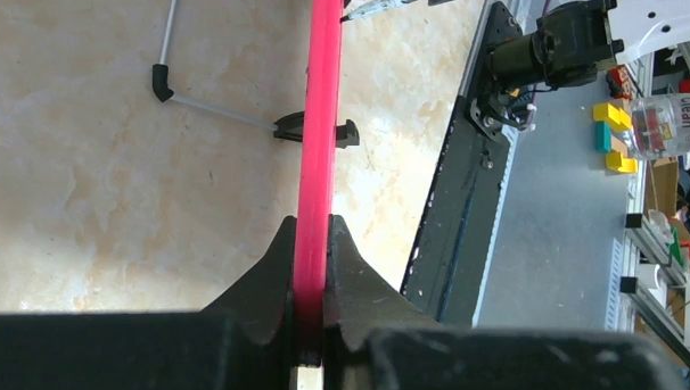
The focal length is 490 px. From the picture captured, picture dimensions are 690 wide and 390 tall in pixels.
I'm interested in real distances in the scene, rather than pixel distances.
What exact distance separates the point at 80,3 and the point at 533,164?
0.602 metres

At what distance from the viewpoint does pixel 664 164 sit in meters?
1.128

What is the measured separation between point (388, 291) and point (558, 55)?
1.772 ft

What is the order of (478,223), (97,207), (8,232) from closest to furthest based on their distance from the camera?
(8,232) → (97,207) → (478,223)

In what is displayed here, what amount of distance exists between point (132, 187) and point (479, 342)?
320mm

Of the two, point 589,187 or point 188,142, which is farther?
point 589,187

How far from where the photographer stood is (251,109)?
387 millimetres

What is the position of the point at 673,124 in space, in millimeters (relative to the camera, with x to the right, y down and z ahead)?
(589, -129, 911)

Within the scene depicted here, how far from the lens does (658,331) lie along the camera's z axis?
3.140ft

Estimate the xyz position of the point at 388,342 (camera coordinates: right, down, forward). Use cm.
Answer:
(0.3, 1.2, 4.1)

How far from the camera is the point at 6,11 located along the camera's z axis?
10.58 inches

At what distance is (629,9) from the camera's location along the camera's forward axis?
512 mm

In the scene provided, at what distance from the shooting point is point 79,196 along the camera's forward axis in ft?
0.962

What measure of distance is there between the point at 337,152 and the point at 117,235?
0.210 meters

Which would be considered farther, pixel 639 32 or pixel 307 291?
pixel 639 32

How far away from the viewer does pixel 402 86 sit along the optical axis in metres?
0.524

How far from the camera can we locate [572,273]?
75.8 cm

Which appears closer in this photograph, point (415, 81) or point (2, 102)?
point (2, 102)

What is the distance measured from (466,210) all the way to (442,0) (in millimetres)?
331

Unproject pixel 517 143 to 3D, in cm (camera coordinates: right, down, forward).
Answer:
(23.3, -7.1, 68.1)

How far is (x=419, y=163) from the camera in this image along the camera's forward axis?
1.754 feet

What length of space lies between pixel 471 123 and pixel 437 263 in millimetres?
182

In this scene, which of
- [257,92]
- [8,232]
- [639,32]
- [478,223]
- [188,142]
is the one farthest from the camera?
[478,223]
